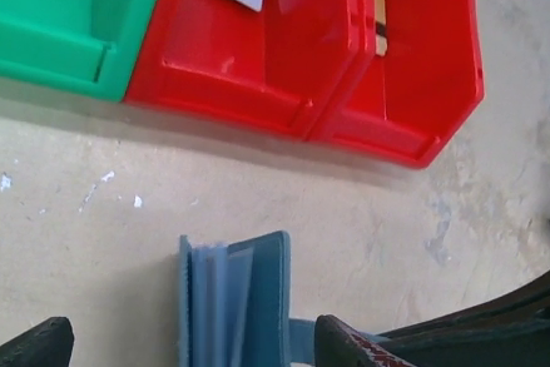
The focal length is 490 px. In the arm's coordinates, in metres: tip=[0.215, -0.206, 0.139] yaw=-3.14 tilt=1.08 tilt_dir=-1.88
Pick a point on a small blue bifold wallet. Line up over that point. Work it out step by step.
Small blue bifold wallet: at (241, 341)
Going straight down, the gripper lands at: (77, 327)
Error right in the image ~ 0.063 m
Error up in the image ~ -0.006 m
Image right, in the arm's axes = (cos(yaw), sin(yaw)) = (cos(-3.14), sin(-3.14)) = (-1.000, -0.002)
Image up, in the arm's axes = (-sin(yaw), cos(yaw)) = (0.002, -1.000)
Move = error right * image right + error up * image up = 0.063 * (-1.000, -0.002) + (-0.006) * (0.002, -1.000) = (-0.063, 0.006) m
New position = tip + move = (0.215, -0.206) + (-0.063, 0.006) = (0.152, -0.200) m
Length of the move = sqrt((-0.063)**2 + 0.006**2) = 0.063 m
Lined up to begin with (within 0.02 m)? 0.063 >= 0.02, so no
